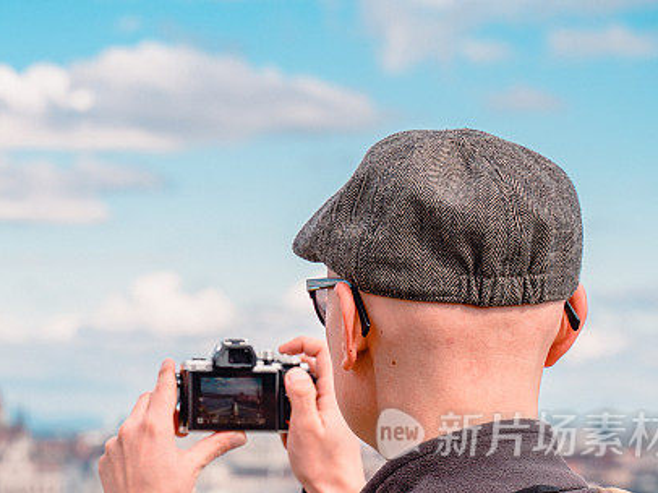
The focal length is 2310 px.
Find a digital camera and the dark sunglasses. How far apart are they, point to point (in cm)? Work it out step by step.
Digital camera: pixel (234, 390), depth ≈ 199.5 cm
Dark sunglasses: pixel (365, 320), depth ≈ 181.7 cm
Difference in the image plane ≈ 10.5 cm
Depth difference = 199.5 − 181.7 = 17.8 cm
Total distance = √(difference in the image plane² + depth difference²) = √(10.5² + 17.8²) = 20.7 cm
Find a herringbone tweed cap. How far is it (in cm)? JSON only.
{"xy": [451, 221], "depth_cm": 175.8}
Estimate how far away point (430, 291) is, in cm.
176.9
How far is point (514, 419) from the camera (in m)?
1.800
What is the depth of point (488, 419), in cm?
179.6
